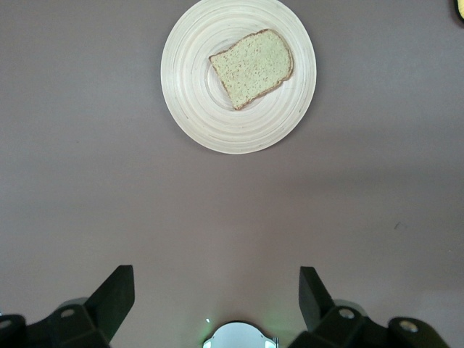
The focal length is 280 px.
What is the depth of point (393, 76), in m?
0.556
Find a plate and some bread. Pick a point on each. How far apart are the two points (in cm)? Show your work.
Plate: at (213, 25), depth ~ 54.4 cm
Bread: at (257, 64), depth ~ 54.6 cm
Offset across the image ~ 11.5 cm
Depth offset = 54.6 - 54.4 = 0.2 cm
Total distance = sqrt(offset across the image**2 + depth offset**2) = sqrt(11.5**2 + 0.2**2) = 11.5 cm
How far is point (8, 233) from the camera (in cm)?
69.9
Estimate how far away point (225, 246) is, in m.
0.670
